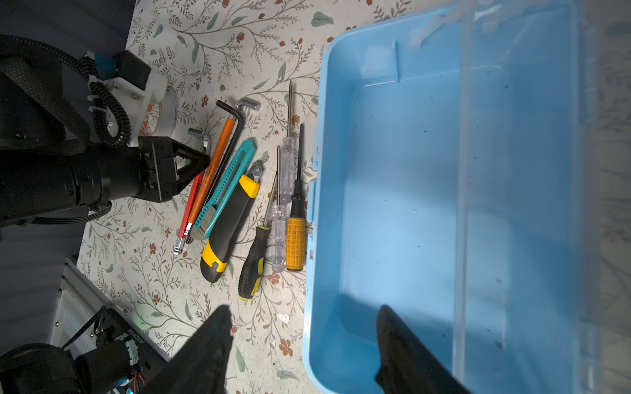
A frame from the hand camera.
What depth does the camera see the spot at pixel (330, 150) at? About 0.196 m.
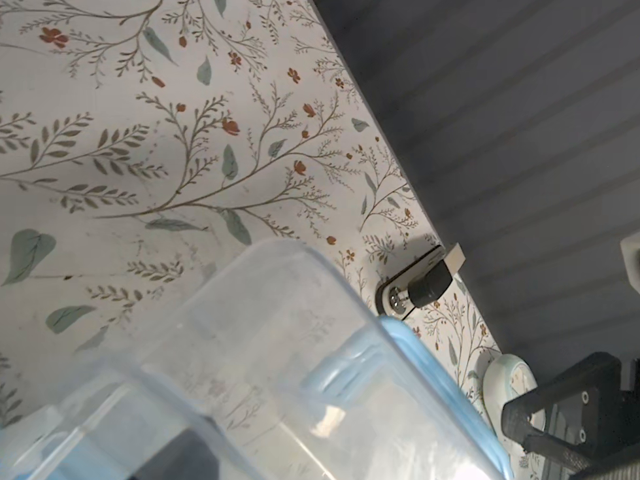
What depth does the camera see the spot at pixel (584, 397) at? About 0.232 m.
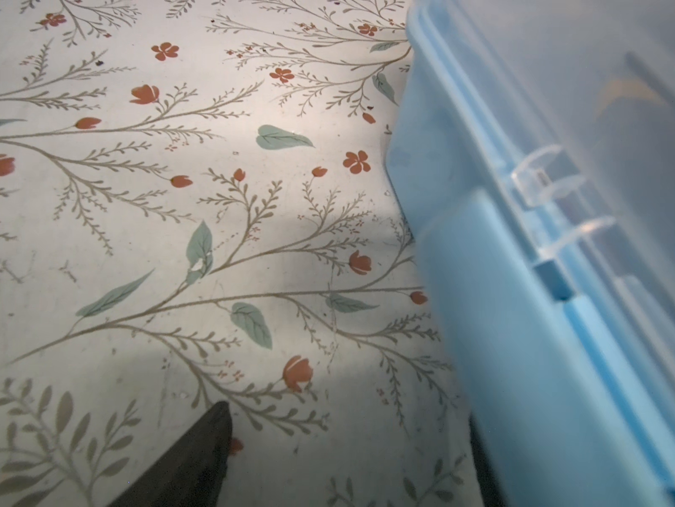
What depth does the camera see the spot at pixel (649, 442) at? About 0.047 m.
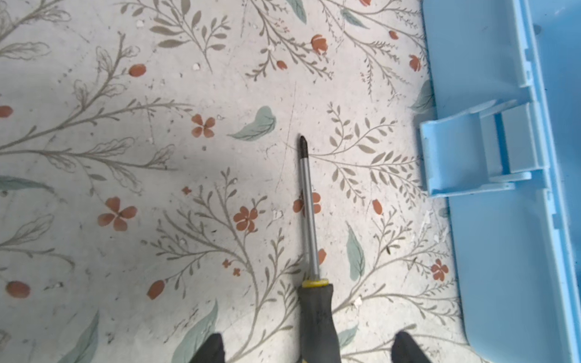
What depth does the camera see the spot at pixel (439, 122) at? About 0.200 m.
